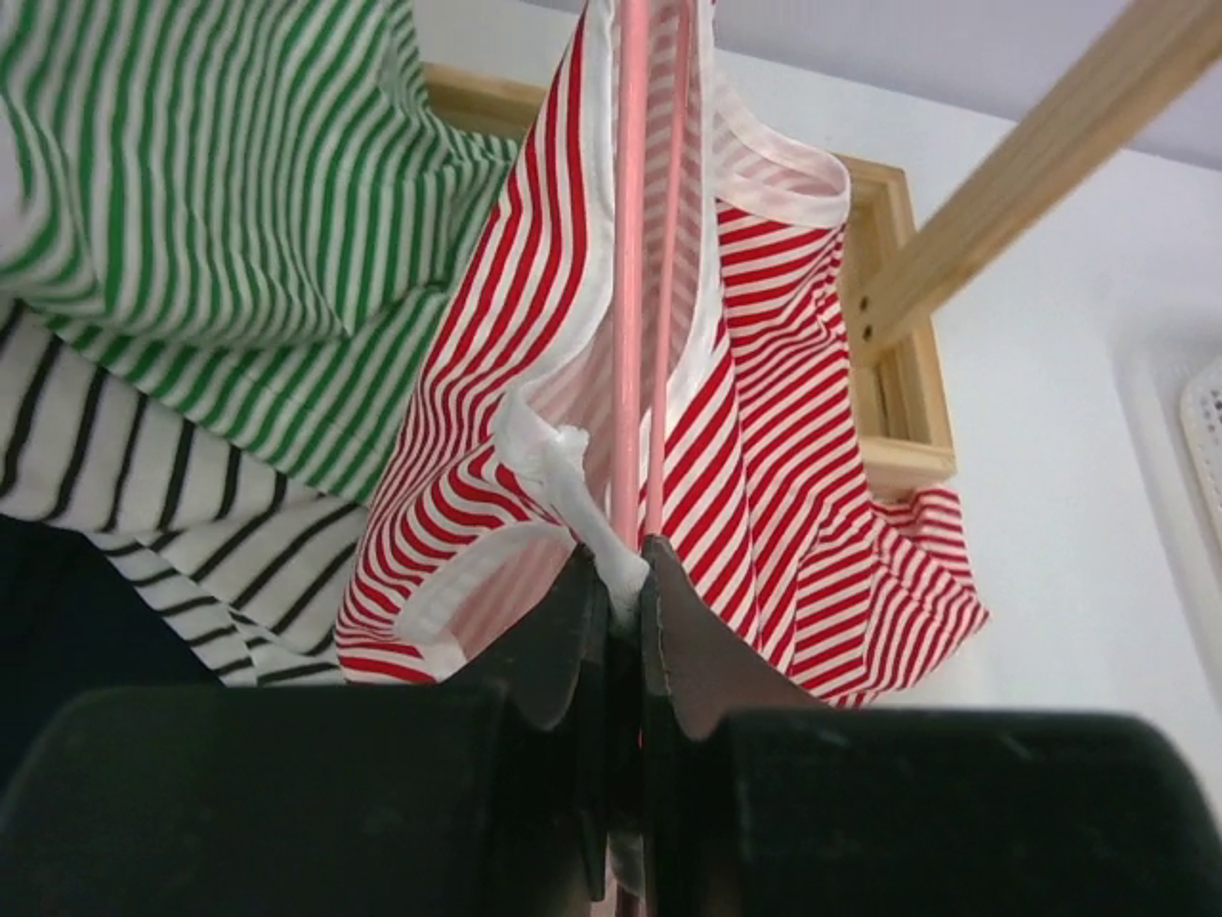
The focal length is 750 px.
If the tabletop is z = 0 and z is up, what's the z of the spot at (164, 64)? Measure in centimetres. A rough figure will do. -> around 21 centimeters
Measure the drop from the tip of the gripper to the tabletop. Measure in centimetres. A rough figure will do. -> around 25 centimeters
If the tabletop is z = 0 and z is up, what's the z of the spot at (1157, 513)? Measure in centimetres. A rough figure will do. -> around 0 centimeters
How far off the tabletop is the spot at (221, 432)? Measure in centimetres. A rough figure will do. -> around 11 centimeters
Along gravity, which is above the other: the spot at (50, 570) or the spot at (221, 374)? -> the spot at (221, 374)
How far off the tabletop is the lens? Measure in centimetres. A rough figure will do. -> around 39 centimeters
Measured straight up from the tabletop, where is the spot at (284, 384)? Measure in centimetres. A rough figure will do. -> around 11 centimeters
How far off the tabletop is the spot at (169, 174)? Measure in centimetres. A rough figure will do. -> around 20 centimeters
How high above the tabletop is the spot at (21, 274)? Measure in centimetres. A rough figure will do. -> around 24 centimeters
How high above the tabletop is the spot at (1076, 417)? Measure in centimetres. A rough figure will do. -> around 0 centimeters
